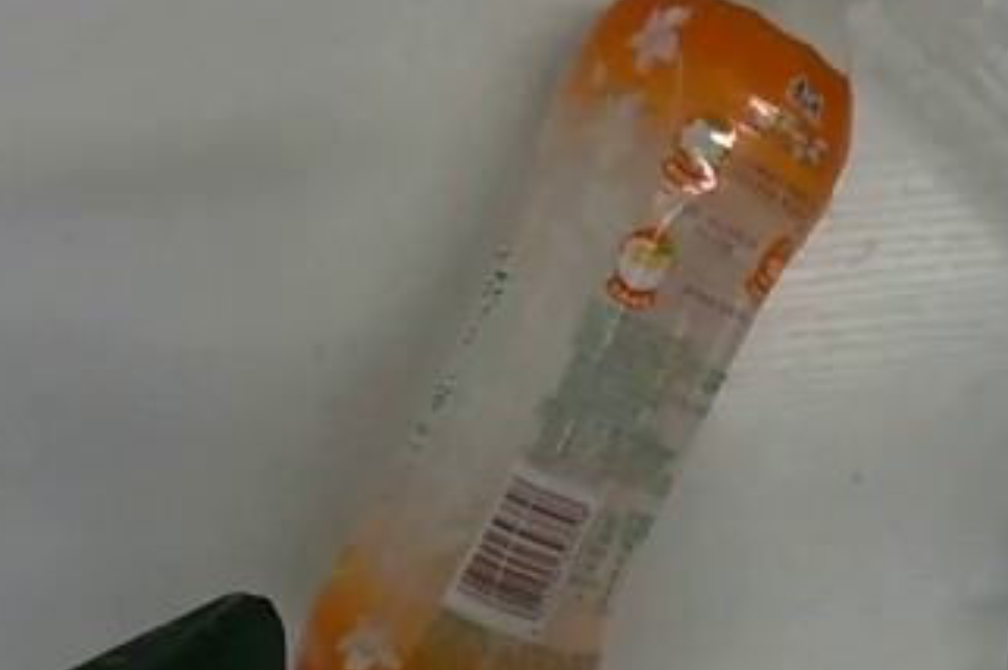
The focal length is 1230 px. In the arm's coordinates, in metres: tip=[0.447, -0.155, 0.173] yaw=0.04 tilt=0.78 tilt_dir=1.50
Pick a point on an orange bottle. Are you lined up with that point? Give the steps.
Orange bottle: pixel (693, 154)
Going straight down, the gripper lands at: (604, 502)
Error right in the image: about 0.018 m
Error up in the image: about 0.072 m
Image right, in the arm's axes = (cos(yaw), sin(yaw)) = (cos(0.04), sin(0.04)) = (0.999, 0.040)
Image up, in the arm's axes = (-sin(yaw), cos(yaw)) = (-0.040, 0.999)
Move = error right * image right + error up * image up = 0.018 * (0.999, 0.040) + 0.072 * (-0.040, 0.999) = (0.015, 0.073) m
Goal = tip + move = (0.447, -0.155) + (0.015, 0.073) = (0.462, -0.082) m
Distance to move = sqrt(0.015^2 + 0.073^2) = 0.075 m
Lined up (within 0.02 m)? 0.075 >= 0.02, so no
